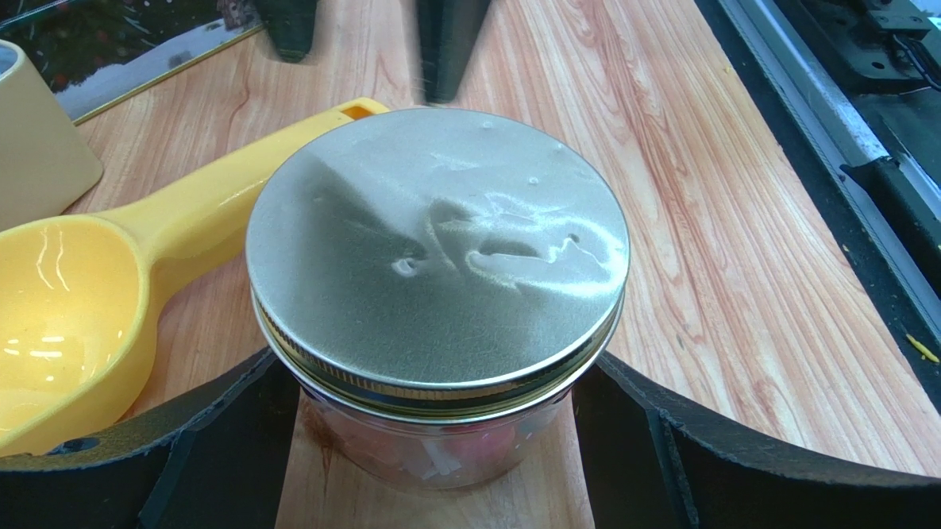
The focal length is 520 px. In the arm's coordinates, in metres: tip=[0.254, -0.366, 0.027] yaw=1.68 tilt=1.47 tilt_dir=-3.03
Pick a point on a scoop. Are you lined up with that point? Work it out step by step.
Scoop: pixel (32, 322)
Going straight down, the gripper lands at: (437, 356)
Offset right in the image ≈ -0.114 m
Offset up in the image ≈ 0.003 m
Image right, in the arm's axes = (cos(yaw), sin(yaw)) = (cos(1.68), sin(1.68)) = (-0.109, 0.994)
Image up, in the arm's axes = (-sin(yaw), cos(yaw)) = (-0.994, -0.109)
Move = offset right · image right + offset up · image up = -0.114 · (-0.109, 0.994) + 0.003 · (-0.994, -0.109) = (0.009, -0.114) m
Goal = tip + move = (0.254, -0.366) + (0.009, -0.114) = (0.263, -0.480) m
Distance to move = √(0.009² + (-0.114)²) = 0.114 m
Lined up (within 0.02 m)? 0.114 ≥ 0.02, so no
